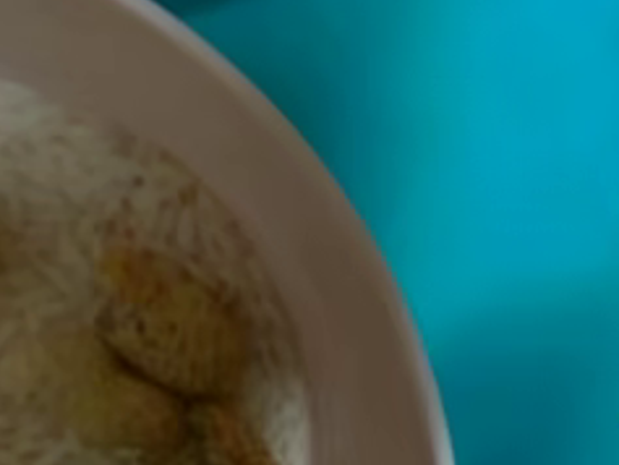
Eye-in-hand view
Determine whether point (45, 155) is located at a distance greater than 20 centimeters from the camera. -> No.
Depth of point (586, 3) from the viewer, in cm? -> 12.0
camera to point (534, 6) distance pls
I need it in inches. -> 4.7
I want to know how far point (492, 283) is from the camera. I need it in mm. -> 123
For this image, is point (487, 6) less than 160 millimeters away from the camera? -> Yes.
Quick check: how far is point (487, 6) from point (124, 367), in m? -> 0.069
